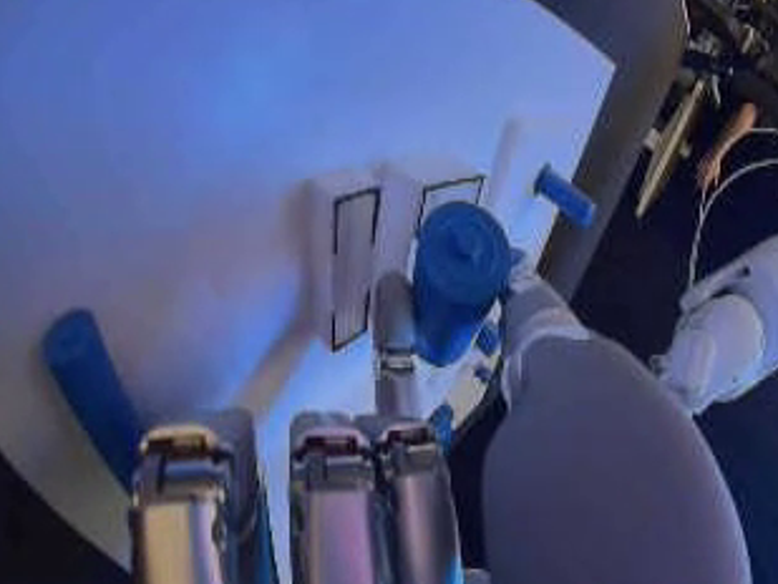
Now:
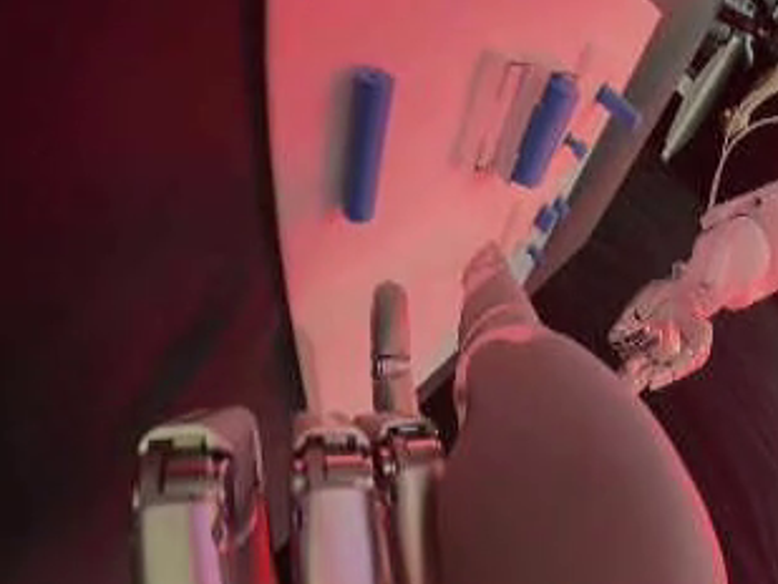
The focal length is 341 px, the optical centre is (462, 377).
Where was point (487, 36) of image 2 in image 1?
[299, 165]
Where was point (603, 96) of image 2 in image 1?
[544, 184]
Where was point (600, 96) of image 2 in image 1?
[541, 184]
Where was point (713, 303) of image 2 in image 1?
[701, 400]
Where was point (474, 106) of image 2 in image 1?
[313, 268]
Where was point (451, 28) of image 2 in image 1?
[217, 182]
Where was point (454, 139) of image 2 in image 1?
[294, 319]
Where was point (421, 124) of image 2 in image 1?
[220, 327]
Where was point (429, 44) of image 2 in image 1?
[180, 223]
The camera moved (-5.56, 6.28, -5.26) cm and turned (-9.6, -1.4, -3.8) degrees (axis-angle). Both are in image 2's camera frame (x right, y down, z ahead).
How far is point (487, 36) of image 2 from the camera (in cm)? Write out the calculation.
In image 1: (299, 165)
Lens distortion: too large to triangulate
Estimated depth ≈ 13.3 cm
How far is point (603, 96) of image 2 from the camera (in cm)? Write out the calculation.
In image 1: (544, 184)
Lens distortion: too large to triangulate
Estimated depth ≈ 24.7 cm
